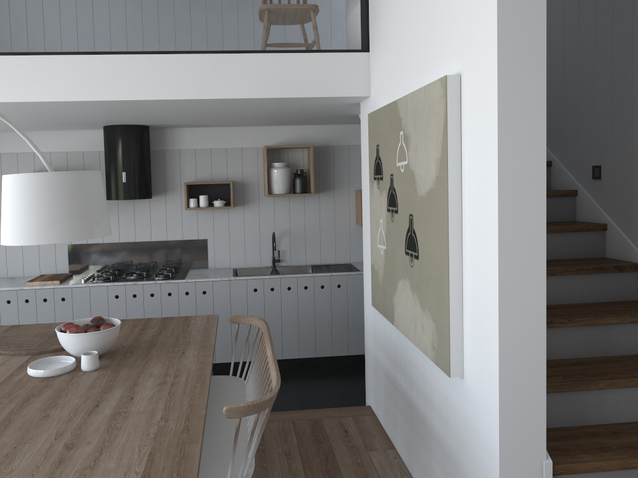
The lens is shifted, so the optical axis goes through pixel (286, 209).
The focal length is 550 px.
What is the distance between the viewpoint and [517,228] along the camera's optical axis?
6.27 ft

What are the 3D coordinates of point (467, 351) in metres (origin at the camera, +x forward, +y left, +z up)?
(2.20, -0.72, -0.57)

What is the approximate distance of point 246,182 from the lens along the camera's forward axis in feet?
17.9

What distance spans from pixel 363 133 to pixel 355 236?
1932 mm

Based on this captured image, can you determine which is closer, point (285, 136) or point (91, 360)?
point (91, 360)

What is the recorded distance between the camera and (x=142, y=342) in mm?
3033

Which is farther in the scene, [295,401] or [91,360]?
[295,401]

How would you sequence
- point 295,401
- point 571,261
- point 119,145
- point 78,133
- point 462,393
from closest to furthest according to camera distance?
point 462,393 < point 571,261 < point 295,401 < point 119,145 < point 78,133

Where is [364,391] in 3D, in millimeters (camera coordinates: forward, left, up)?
(4510, -635, -1495)

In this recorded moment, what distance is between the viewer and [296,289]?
500 cm

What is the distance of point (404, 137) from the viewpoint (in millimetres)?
2727

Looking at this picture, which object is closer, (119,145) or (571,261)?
(571,261)

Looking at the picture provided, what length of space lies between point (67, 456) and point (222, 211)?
3767 mm

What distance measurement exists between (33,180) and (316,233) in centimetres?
363

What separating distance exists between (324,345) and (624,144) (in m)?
3.00

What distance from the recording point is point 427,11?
99.2 inches

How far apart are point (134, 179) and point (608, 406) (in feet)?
13.1

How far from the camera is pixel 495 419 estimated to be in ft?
6.48

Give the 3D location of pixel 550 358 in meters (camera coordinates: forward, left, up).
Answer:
(2.56, -1.23, -0.69)

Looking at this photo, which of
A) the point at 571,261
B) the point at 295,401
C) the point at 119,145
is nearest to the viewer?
the point at 571,261

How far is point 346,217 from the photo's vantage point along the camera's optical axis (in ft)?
18.3

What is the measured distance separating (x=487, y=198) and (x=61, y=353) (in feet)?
7.35

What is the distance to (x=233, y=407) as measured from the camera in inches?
78.5
